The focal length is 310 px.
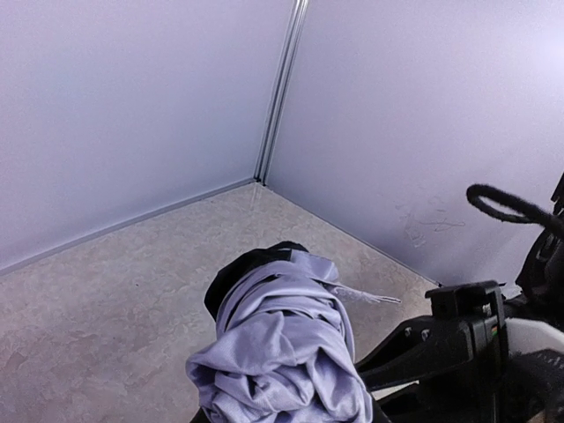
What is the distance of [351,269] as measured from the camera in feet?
2.27

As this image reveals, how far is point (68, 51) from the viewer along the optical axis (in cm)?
38.9

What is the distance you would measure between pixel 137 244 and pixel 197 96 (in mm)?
362

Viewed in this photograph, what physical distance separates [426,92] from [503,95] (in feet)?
0.63

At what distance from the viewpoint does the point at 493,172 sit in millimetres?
623

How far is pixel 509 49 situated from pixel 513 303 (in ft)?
2.17

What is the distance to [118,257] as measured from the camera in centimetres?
54.3

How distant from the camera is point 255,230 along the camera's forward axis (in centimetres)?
74.0

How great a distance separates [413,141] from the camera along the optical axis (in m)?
0.73

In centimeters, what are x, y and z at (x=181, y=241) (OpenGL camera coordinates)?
(-21.5, -6.2, -63.9)

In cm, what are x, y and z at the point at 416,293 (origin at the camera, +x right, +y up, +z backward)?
(31.0, -18.9, -66.5)

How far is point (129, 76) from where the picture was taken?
1.685 ft

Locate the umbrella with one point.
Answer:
(282, 344)

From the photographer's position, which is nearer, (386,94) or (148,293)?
(148,293)

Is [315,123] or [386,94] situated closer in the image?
[386,94]

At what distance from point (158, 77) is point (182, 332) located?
1.618 ft

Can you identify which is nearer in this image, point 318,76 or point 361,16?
point 361,16

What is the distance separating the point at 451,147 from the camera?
672 millimetres
